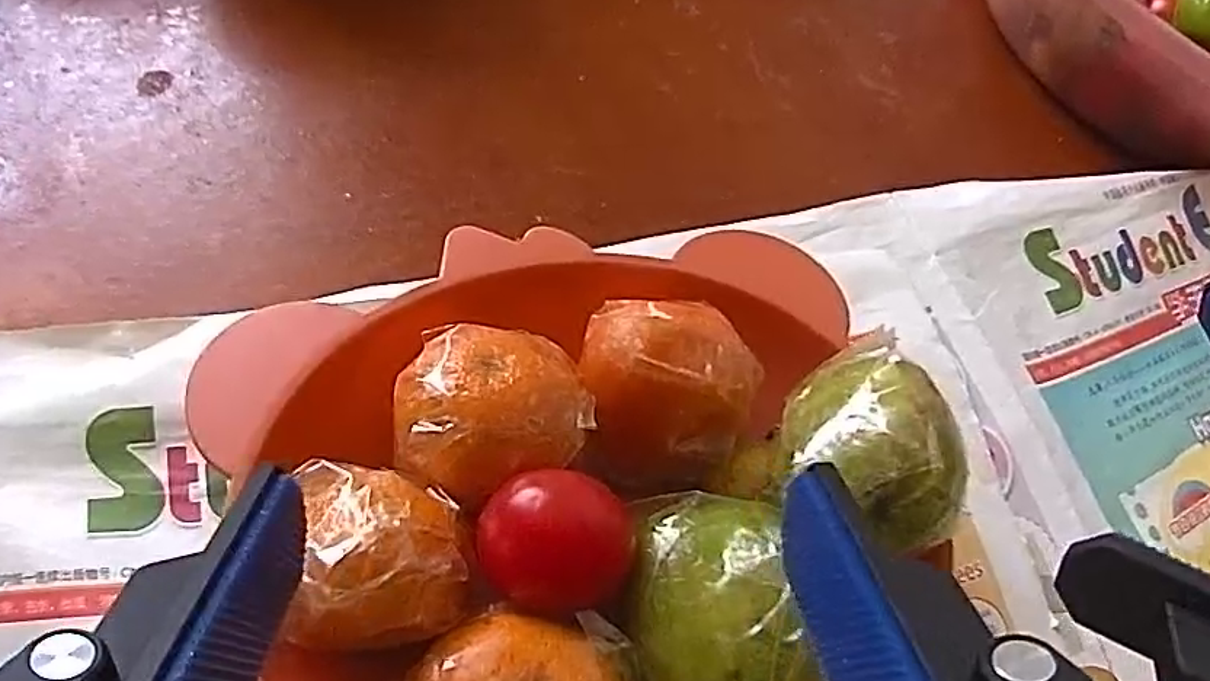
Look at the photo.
- estimated width of the tomato at 556,539: 3.0 centimetres
- depth to the tomato at 556,539: 16.0 centimetres
